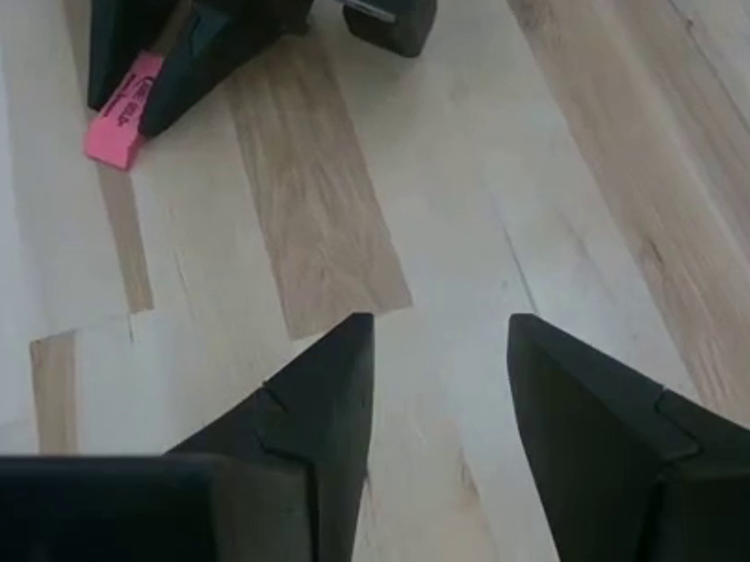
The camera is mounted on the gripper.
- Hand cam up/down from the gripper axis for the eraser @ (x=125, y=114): up
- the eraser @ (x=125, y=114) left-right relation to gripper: left
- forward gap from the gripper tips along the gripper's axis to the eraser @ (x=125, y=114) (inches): 5.7
